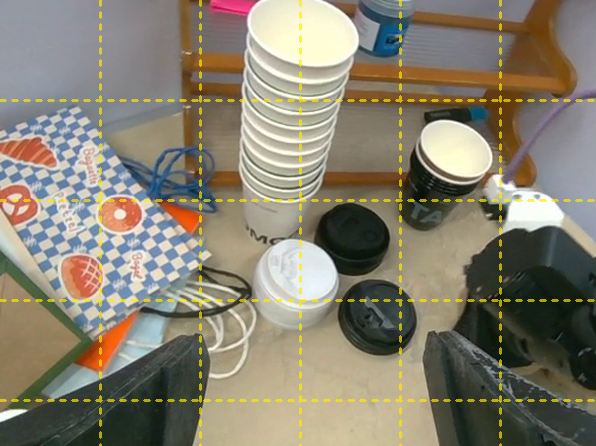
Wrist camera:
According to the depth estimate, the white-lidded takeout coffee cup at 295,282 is 53.7 cm from the camera.
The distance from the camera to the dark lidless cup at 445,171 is 56.8 cm.
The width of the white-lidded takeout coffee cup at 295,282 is 9.1 cm.
